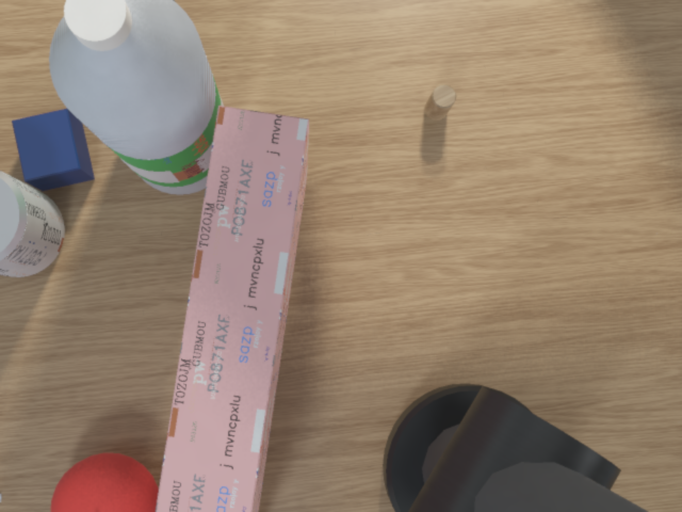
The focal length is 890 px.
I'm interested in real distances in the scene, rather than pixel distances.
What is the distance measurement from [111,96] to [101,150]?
0.880 feet

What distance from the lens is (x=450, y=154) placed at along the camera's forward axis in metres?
0.76

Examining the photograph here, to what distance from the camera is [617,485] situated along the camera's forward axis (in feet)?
2.43

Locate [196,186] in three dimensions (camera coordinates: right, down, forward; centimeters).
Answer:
(-11.6, -5.6, 72.1)

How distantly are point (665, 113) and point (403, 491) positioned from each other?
389mm

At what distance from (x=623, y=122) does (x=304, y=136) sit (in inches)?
13.85

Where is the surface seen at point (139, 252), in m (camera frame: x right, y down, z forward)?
(-0.167, -0.003, 0.739)

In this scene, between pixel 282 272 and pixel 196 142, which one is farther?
pixel 196 142

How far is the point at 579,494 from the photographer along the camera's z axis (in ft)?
1.57

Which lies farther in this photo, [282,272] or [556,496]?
[282,272]

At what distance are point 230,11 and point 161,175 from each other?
0.617ft

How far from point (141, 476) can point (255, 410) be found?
196mm

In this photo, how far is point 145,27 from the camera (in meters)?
0.47

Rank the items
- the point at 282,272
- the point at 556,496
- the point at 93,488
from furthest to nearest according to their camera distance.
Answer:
1. the point at 93,488
2. the point at 282,272
3. the point at 556,496

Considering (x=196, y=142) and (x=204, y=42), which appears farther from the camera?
(x=204, y=42)

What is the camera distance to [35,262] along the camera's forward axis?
696 mm

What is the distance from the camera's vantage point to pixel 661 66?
2.532ft

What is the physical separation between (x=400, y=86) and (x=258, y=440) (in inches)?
14.14

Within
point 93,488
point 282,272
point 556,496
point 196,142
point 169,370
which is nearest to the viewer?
point 556,496

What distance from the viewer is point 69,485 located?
2.161ft

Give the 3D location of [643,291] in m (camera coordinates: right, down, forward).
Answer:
(0.255, 0.030, 0.755)

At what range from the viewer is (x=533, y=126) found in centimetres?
76.2

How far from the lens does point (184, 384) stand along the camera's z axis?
523 millimetres
